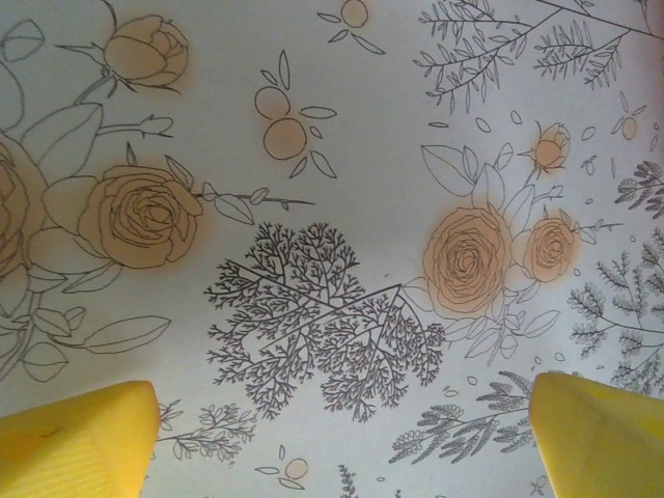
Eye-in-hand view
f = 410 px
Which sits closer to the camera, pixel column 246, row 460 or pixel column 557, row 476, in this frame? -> pixel column 557, row 476
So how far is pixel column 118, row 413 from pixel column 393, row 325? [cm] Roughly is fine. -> 8 cm
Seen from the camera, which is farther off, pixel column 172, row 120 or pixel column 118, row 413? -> pixel column 172, row 120
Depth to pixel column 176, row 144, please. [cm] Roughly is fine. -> 10 cm
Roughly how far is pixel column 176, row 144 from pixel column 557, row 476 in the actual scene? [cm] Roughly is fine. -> 12 cm
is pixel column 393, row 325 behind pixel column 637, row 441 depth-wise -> yes
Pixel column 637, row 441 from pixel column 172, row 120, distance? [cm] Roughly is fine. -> 11 cm
